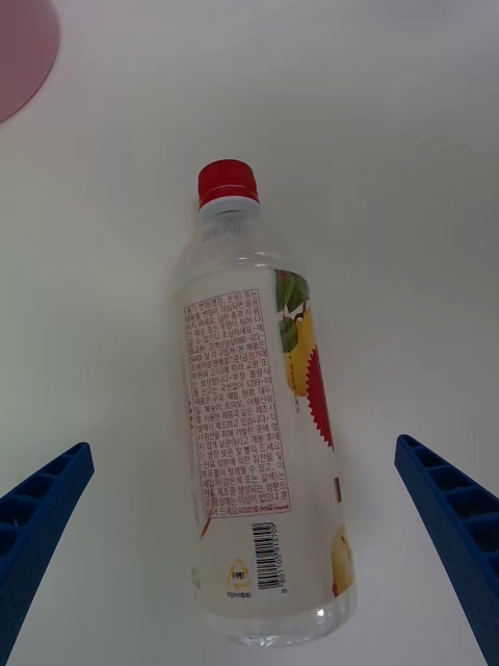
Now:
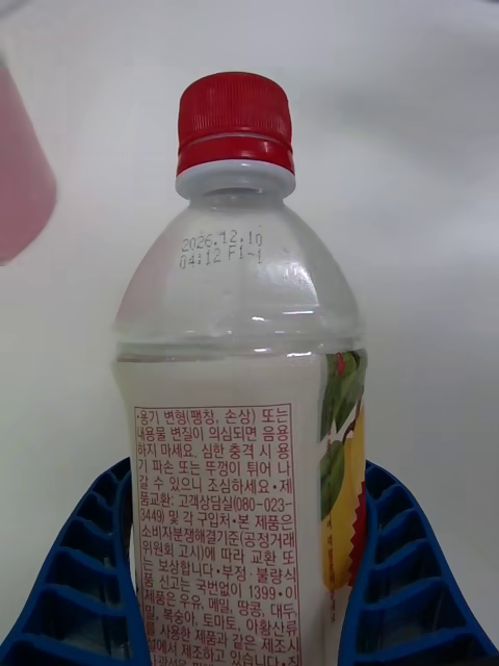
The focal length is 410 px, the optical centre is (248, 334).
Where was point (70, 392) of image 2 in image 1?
[115, 215]
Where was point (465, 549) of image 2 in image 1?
[473, 311]
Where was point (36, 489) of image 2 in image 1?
[104, 294]
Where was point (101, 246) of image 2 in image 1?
[117, 74]
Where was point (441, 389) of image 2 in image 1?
[461, 177]
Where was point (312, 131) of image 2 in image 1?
out of view
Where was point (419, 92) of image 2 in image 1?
out of view
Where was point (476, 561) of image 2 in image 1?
[482, 318]
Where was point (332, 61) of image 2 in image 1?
out of view
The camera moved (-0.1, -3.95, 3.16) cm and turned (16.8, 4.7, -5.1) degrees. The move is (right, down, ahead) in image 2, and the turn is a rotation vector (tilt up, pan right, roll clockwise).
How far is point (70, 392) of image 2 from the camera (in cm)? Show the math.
In image 1: (115, 215)
Lens distortion: small
Without the rotation = (115, 215) rotated by (-16.8, -4.7, 5.1) degrees = (89, 324)
Disparity in y = 324 − 392 = -68 px
Pixels from centre = 324 − 334 = -10 px
Depth = (focal length × move down − pixels from centre × move ahead) ÷ disparity = (410 × (-3.95) − (-10) × 3.16) ÷ (-68) = (-1619.5 − (-31.6)) ÷ (-68) = -1587.9 ÷ (-68) = 23.4 cm
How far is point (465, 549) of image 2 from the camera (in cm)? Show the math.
In image 1: (473, 311)
Lens distortion: small
Without the rotation = (473, 311) rotated by (-16.8, -4.7, 5.1) degrees = (433, 450)
Disparity in y = 450 − 549 = -99 px
Pixels from centre = 450 − 334 = 116 px
Depth = (focal length × move down − pixels from centre × move ahead) ÷ disparity = (410 × (-3.95) − 116 × 3.16) ÷ (-99) = (-1619.5 − 366.56) ÷ (-99) = -1986.06 ÷ (-99) = 20.1 cm
